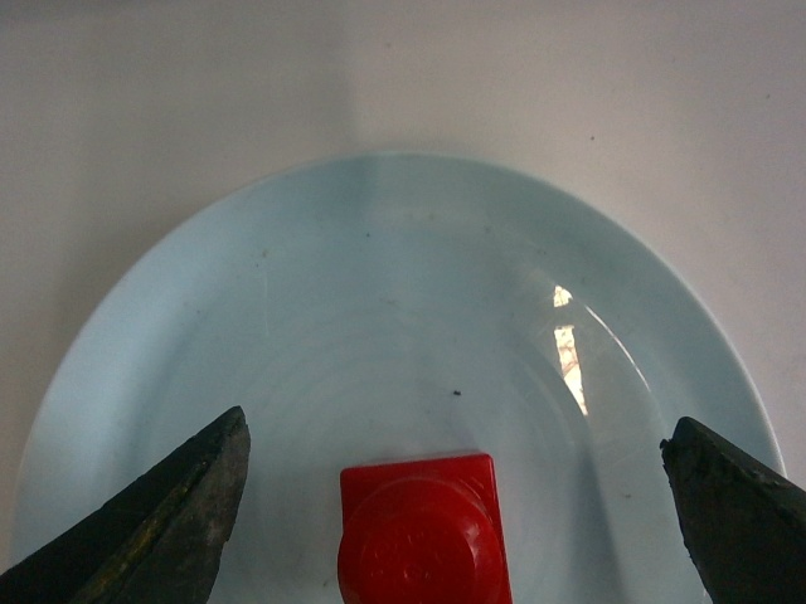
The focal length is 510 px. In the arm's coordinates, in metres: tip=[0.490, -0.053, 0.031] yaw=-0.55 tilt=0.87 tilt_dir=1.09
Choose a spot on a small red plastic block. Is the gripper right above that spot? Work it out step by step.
Small red plastic block: pixel (425, 530)
Going straight down, the gripper lands at: (457, 440)
Offset right in the image: about -0.006 m
Offset up in the image: about -0.019 m
Image right, in the arm's axes = (cos(yaw), sin(yaw)) = (cos(-0.55), sin(-0.55)) = (0.853, -0.523)
Image up, in the arm's axes = (-sin(yaw), cos(yaw)) = (0.523, 0.853)
Move = offset right * image right + offset up * image up = -0.006 * (0.853, -0.523) + (-0.019) * (0.523, 0.853) = (-0.015, -0.013) m
Goal = tip + move = (0.490, -0.053) + (-0.015, -0.013) = (0.475, -0.066) m
Length of the move = sqrt((-0.015)^2 + (-0.013)^2) = 0.01985 m
Lined up (within 0.02 m)? 0.01985 < 0.02, so yes
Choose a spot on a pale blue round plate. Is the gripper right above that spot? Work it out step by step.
Pale blue round plate: pixel (379, 290)
Going straight down, the gripper lands at: (457, 440)
Offset right in the image: about -0.023 m
Offset up in the image: about 0.042 m
Image right, in the arm's axes = (cos(yaw), sin(yaw)) = (cos(-0.55), sin(-0.55)) = (0.853, -0.523)
Image up, in the arm's axes = (-sin(yaw), cos(yaw)) = (0.523, 0.853)
Move = offset right * image right + offset up * image up = -0.023 * (0.853, -0.523) + 0.042 * (0.523, 0.853) = (0.002, 0.048) m
Goal = tip + move = (0.490, -0.053) + (0.002, 0.048) = (0.492, -0.005) m
Length of the move = sqrt(0.002^2 + 0.048^2) = 0.048 m
Lined up (within 0.02 m)? 0.048 >= 0.02, so no
